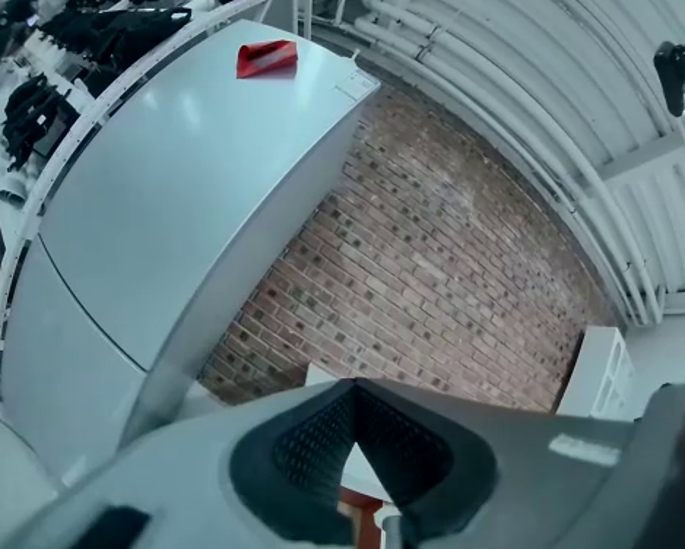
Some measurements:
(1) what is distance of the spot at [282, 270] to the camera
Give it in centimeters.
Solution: 99.1 centimeters.
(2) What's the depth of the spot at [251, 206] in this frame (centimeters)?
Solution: 38.9 centimeters.
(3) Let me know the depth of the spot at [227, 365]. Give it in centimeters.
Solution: 90.9 centimeters.
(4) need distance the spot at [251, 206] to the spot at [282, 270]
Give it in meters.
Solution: 0.620 meters.
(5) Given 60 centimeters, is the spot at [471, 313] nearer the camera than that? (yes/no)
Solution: No.
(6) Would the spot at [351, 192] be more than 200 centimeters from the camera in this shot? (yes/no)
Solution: No.
